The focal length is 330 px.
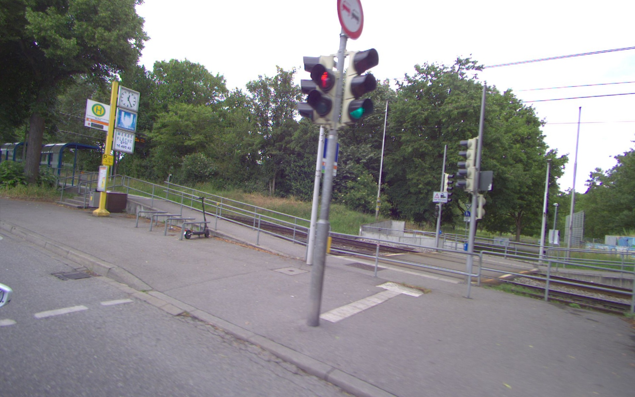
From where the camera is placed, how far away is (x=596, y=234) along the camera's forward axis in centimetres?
6032

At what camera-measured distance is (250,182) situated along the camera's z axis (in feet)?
96.0

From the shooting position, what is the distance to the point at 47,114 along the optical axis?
1448 centimetres

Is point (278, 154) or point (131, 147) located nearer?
point (131, 147)

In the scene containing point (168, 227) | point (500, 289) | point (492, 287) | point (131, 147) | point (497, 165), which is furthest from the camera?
point (497, 165)

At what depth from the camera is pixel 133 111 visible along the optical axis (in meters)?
12.5

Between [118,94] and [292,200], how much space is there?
14.0 metres

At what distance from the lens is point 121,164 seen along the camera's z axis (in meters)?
42.0

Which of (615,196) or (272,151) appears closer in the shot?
(272,151)

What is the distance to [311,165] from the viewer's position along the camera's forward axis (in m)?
24.1

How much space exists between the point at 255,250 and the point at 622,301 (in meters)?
10.8

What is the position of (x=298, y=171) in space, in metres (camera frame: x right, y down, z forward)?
(-1.51, -2.59, 24.41)

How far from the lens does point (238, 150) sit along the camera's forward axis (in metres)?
28.6

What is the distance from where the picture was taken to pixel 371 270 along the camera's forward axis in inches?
349

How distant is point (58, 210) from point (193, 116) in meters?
23.5

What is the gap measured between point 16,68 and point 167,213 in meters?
11.5

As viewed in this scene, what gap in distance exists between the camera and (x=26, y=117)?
17045 mm

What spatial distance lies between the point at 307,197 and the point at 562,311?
60.4 feet

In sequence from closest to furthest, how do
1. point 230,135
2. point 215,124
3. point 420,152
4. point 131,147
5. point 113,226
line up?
point 113,226, point 131,147, point 420,152, point 230,135, point 215,124

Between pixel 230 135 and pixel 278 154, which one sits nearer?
pixel 278 154

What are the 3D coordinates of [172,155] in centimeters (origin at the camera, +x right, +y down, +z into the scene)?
(-1562, -526, 3469)

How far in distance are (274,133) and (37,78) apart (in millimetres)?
13772

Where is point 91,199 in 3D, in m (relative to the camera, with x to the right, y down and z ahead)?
(-8.70, -0.29, 12.50)
